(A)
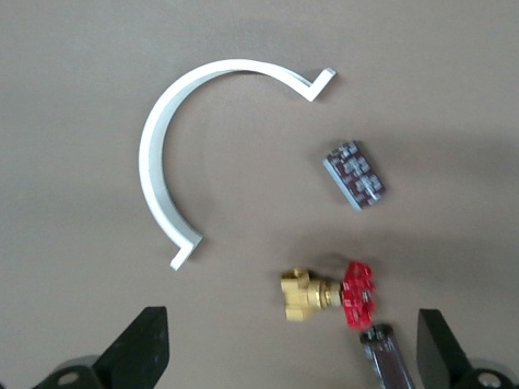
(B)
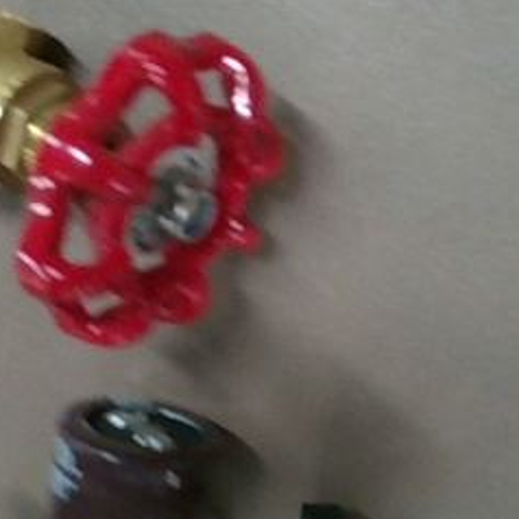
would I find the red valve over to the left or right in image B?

left

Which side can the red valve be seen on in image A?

right

